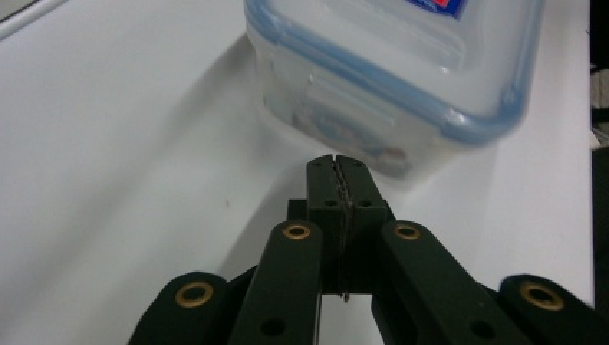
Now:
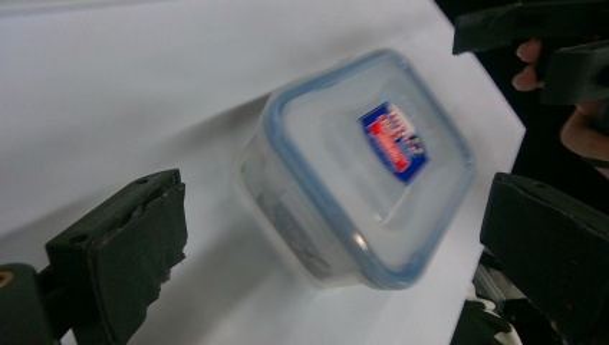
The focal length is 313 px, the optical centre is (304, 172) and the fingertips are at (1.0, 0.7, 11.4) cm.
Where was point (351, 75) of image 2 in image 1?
out of view
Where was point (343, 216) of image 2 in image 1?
[394, 79]
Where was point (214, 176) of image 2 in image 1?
[239, 121]
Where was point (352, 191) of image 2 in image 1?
[396, 51]
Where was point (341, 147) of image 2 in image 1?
[356, 9]
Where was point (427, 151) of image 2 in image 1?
out of view
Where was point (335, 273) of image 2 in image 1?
[415, 161]
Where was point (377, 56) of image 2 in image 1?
out of view
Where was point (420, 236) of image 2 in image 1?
[503, 67]
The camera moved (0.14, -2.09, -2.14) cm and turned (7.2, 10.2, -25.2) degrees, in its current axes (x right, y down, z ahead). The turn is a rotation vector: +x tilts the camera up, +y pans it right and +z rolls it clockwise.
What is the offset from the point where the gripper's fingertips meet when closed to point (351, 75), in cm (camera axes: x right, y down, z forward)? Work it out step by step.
In image 1: out of view, so can't triangulate
Estimated depth ≈ 14.8 cm
Right of the camera = (x − centre x) × depth ÷ focal length = (351 − 304) × 14.8 ÷ 313 = 2.2 cm
Down from the camera = (y − centre y) × depth ÷ focal length = (75 − 172) × 14.8 ÷ 313 = -4.6 cm
From the fingertips = (right, down, depth) − fingertips = (2.2, -4.6, 14.8) − (1.0, 0.7, 11.4) = (1.2, -5.3, 3.4) cm
Is that point where the fingertips would close? no
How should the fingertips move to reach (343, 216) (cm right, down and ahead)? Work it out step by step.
In image 1: (394, 79)
Lens distortion: small
With the camera's turn undone = (394, 79) rotated by (-7.2, -10.2, 25.2) degrees = (357, 154)
Shift in y = 154 − 216 = -62 px
Pixels from centre = 154 − 172 = -18 px
Depth = (focal length × move down − pixels from centre × move ahead) ÷ shift = (313 × (-2.09) − (-18) × (-2.14)) ÷ (-62) = (-654.17 − 38.52) ÷ (-62) = -692.69 ÷ (-62) = 11.2 cm
Right of the camera = (x − centre x) × depth ÷ focal length = (343 − 304) × 11.2 ÷ 313 = 1.4 cm
Down from the camera = (y − centre y) × depth ÷ focal length = (216 − 172) × 11.2 ÷ 313 = 1.6 cm
From the fingertips = (right, down, depth) − fingertips = (1.4, 1.6, 11.2) − (1.0, 0.7, 11.4) = (0.4, 0.9, -0.2) cm
Is that point where the fingertips would close? yes
